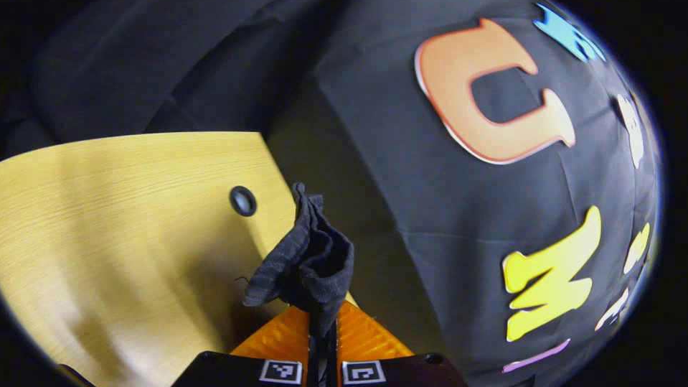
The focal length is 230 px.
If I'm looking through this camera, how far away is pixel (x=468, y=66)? approx. 29.8cm
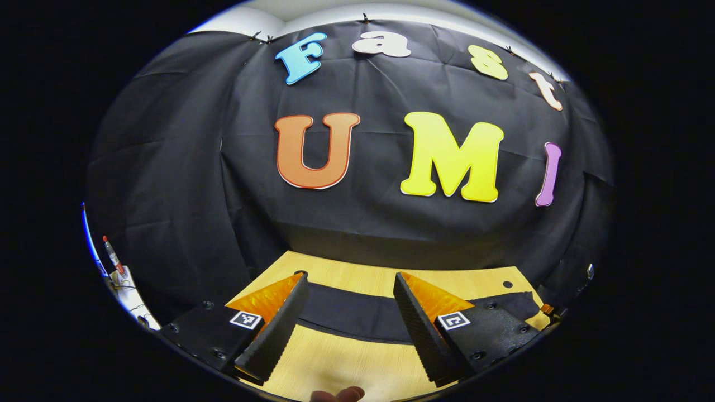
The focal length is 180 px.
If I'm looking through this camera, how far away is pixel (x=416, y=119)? approx. 43.9cm
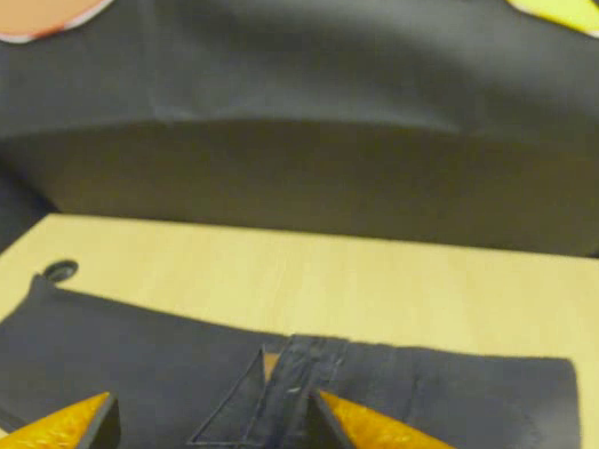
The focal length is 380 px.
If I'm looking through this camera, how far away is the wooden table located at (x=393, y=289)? approx. 42.9cm
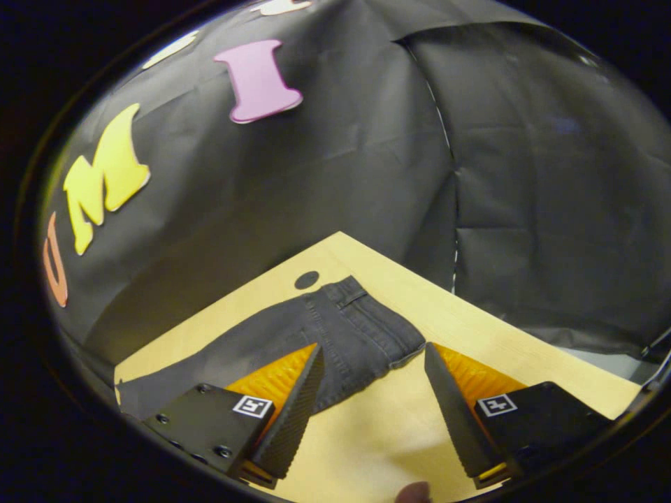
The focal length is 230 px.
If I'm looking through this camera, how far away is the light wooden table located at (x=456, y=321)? approx. 20.8cm
